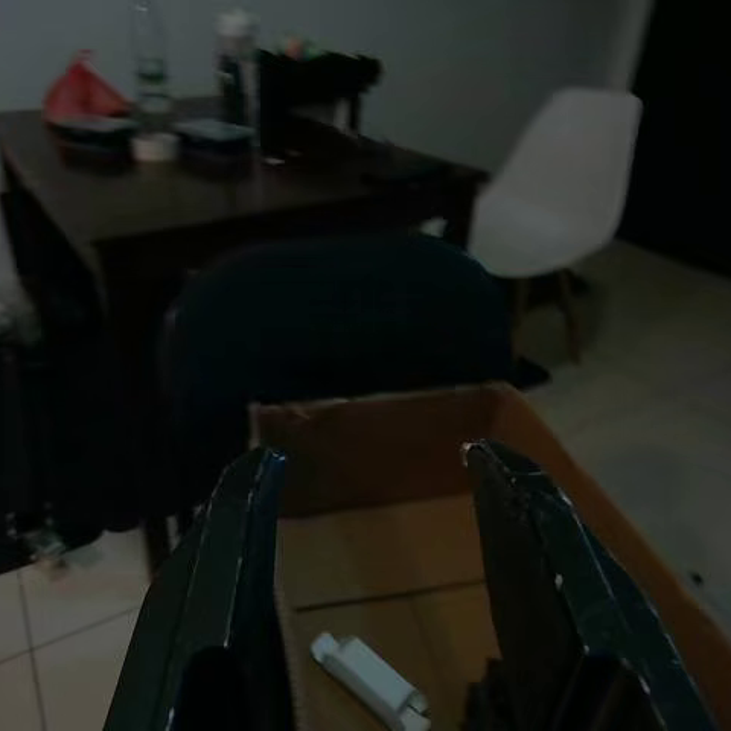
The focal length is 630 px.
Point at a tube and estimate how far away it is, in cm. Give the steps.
Pixel: (367, 679)
Edge pixels: (358, 699), (389, 665)
Span in the image = √((389 − 358)² + (699 − 665)²) = 46 px
Real span ≈ 4.0 cm
Distance = focal length × real span / span in the image = 630 × 4.0 / 46 = 54.8 cm
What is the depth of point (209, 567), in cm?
7.3
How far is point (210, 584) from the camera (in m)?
0.071
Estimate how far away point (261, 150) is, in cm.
116.9
